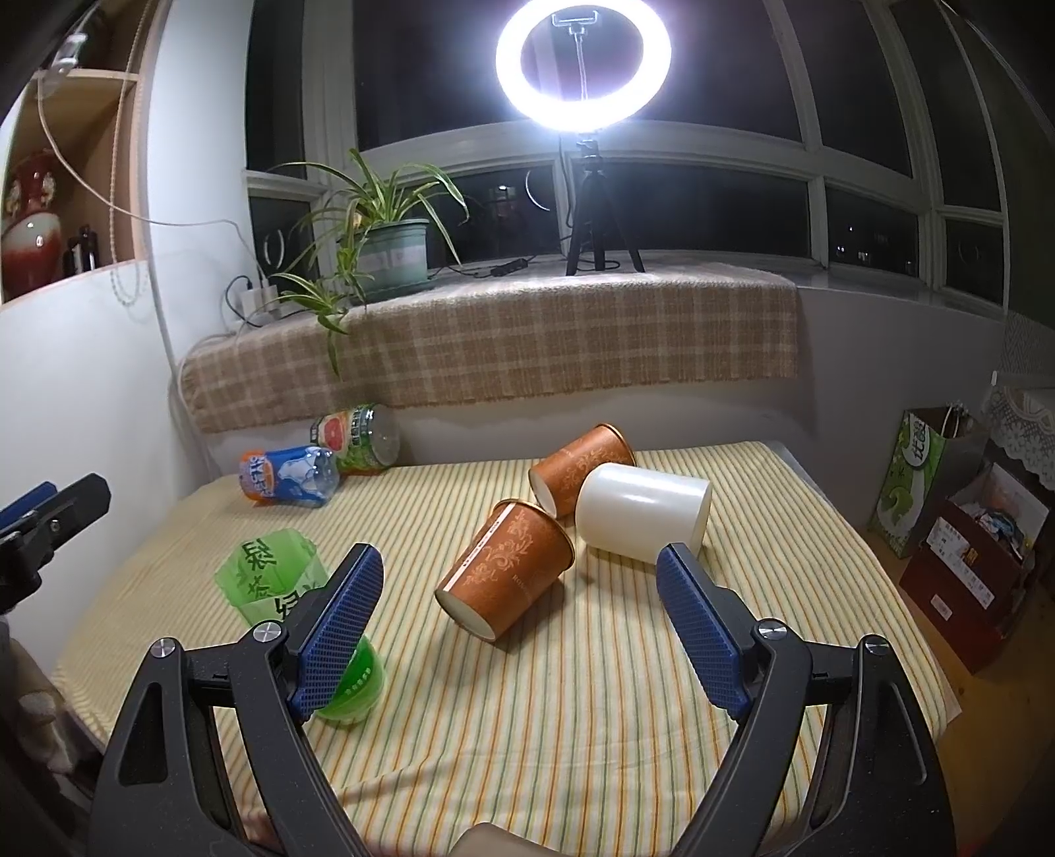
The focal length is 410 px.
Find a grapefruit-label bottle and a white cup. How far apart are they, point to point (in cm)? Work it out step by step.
Grapefruit-label bottle: pixel (357, 432), depth ≈ 44.7 cm
White cup: pixel (643, 515), depth ≈ 27.4 cm
Offset in the image plane ≈ 28.4 cm
Depth offset = 44.7 - 27.4 = 17.3 cm
Distance = √(offset in the image plane² + depth offset²) = √(28.4² + 17.3²) = 33.3 cm
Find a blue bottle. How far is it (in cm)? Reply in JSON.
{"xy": [287, 475], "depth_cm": 40.5}
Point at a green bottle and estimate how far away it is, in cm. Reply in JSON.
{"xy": [281, 581], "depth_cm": 19.5}
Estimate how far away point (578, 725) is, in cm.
18.9
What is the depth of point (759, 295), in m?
0.409
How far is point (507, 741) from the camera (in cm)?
18.4
